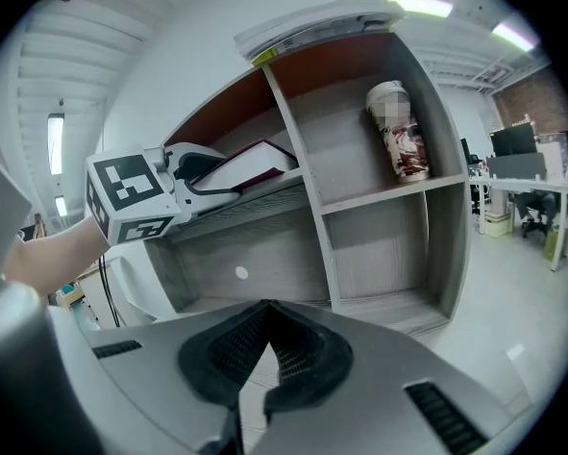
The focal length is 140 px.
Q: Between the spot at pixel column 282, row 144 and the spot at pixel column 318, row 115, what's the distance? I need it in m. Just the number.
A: 0.110
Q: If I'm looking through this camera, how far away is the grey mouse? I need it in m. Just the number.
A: not in view
